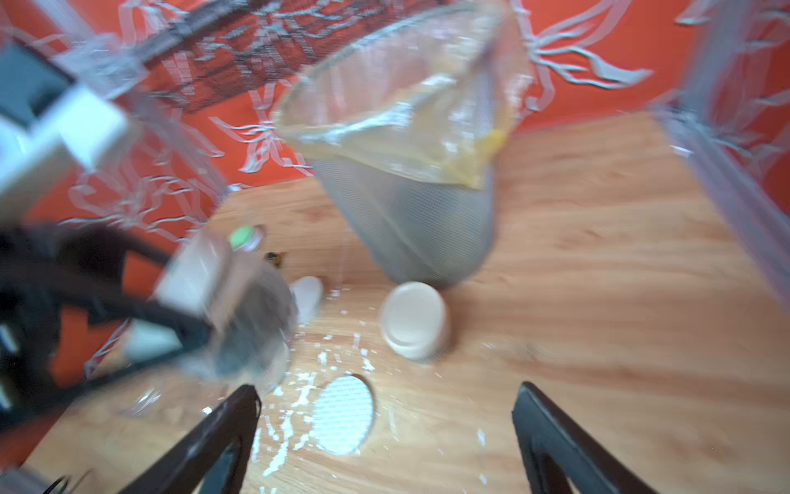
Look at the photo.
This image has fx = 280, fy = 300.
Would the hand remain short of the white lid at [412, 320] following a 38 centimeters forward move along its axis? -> no
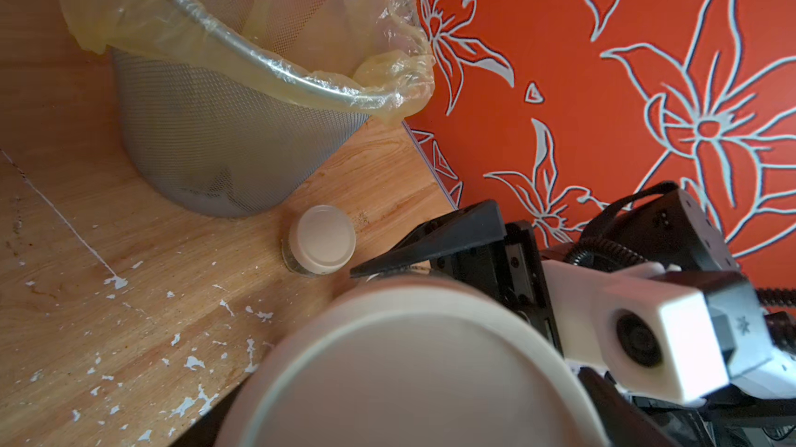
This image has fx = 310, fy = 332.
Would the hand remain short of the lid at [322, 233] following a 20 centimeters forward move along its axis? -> yes
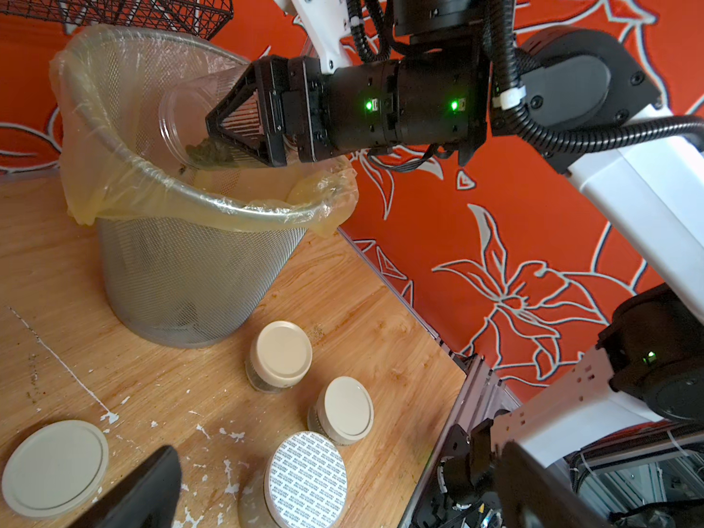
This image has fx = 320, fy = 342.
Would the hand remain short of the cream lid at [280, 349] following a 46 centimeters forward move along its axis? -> no
